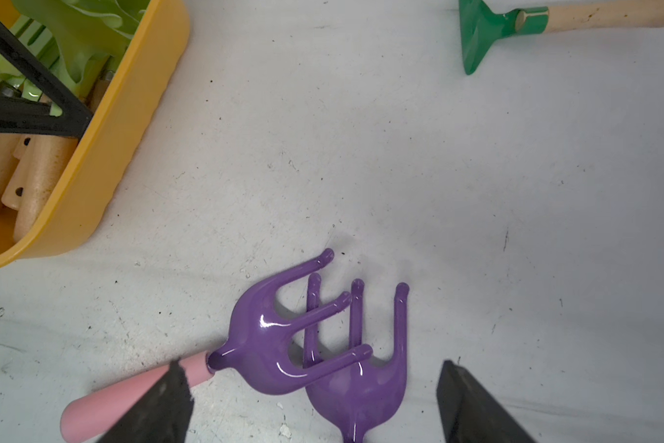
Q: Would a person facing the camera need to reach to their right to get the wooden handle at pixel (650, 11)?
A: no
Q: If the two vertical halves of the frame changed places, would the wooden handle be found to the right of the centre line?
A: no
